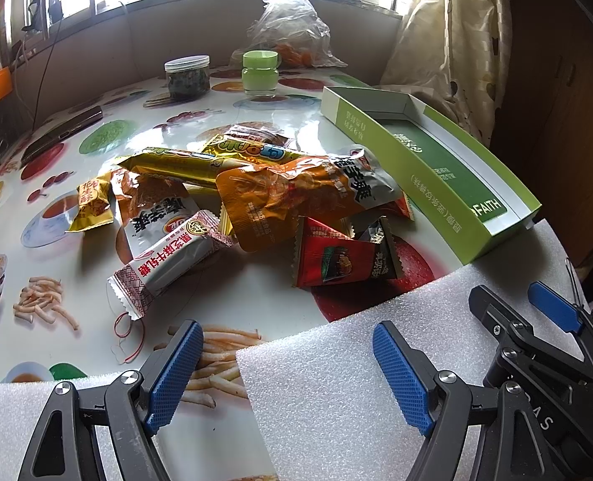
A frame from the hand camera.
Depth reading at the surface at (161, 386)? The depth is 6.4 centimetres.
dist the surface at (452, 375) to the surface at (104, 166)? Estimated: 30.5 centimetres.
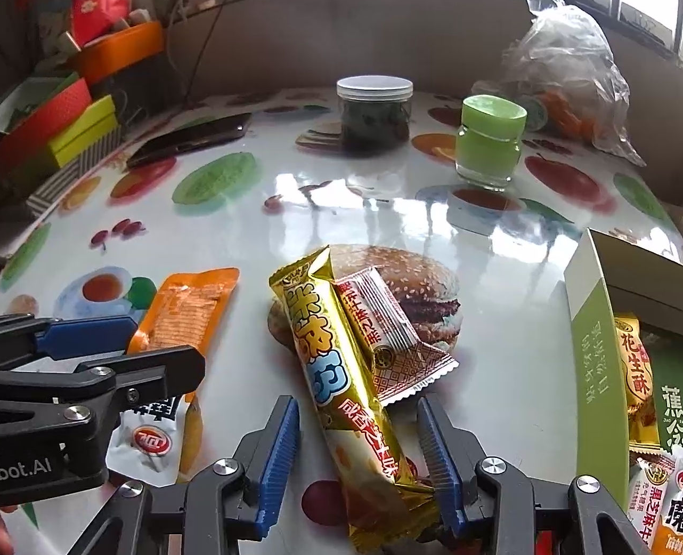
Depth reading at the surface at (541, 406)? The depth is 11.5 centimetres.
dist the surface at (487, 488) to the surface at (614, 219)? Estimated: 26.7 centimetres.
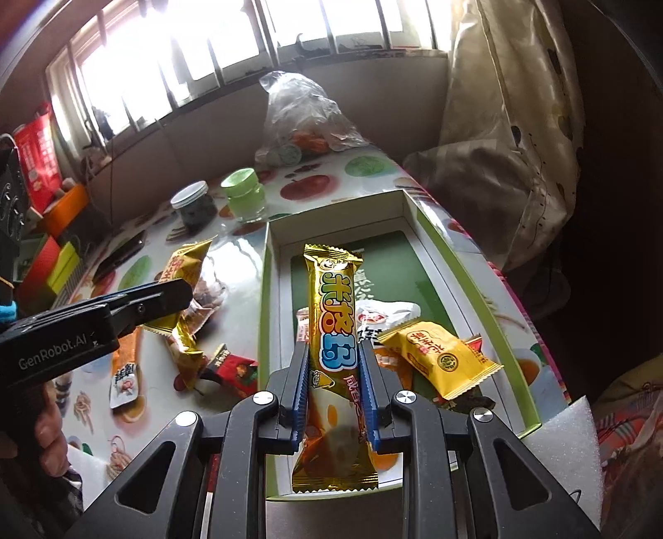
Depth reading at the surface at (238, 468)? The depth is 4.7 centimetres.
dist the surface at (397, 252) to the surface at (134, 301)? Estimated: 21.2 centimetres.
